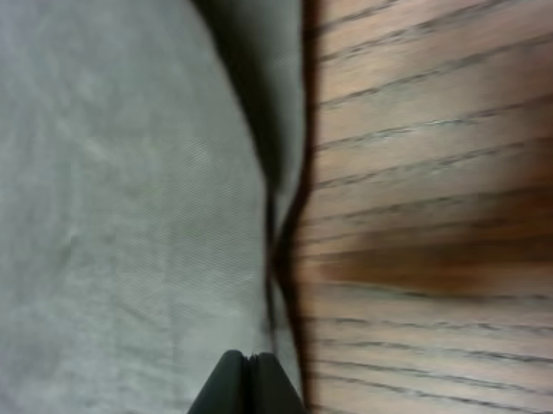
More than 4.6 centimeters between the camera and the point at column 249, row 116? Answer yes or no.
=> Yes
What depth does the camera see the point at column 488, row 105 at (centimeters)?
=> Approximately 9.1 centimeters
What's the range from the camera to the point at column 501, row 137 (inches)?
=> Approximately 3.6 inches
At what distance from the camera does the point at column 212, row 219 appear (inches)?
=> Approximately 4.8 inches
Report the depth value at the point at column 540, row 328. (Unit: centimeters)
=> Approximately 9.8 centimeters
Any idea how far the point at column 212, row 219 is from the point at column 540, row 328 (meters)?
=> Approximately 0.079 meters
